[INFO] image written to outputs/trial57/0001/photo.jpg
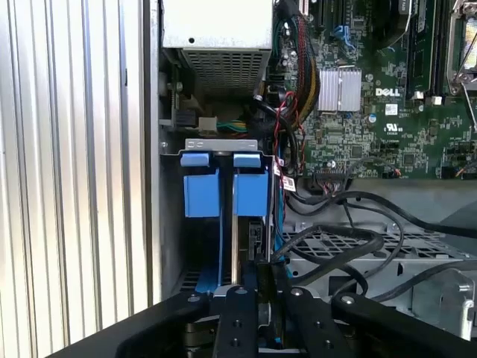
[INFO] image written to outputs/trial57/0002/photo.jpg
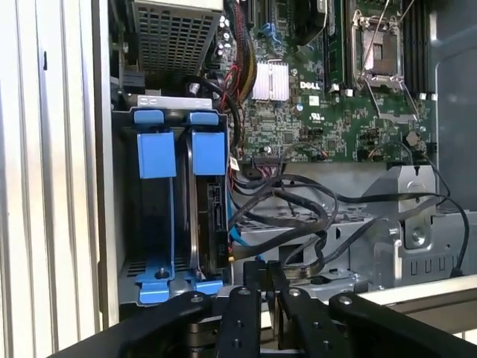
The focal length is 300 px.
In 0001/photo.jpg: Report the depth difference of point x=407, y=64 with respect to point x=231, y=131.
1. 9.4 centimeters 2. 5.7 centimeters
2.
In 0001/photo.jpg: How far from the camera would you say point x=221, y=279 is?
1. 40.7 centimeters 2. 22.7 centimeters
2.
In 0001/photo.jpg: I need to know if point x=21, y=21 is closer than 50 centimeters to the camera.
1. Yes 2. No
1.
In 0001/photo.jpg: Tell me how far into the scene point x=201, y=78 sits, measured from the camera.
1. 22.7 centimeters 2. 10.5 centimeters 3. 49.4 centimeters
1.
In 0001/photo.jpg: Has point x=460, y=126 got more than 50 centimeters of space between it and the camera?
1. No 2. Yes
1.
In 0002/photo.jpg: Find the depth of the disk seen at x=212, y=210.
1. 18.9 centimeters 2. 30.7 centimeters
1.
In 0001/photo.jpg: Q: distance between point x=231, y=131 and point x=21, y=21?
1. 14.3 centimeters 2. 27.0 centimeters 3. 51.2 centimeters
2.
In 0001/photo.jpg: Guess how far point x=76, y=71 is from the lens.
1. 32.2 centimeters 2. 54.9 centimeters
1.
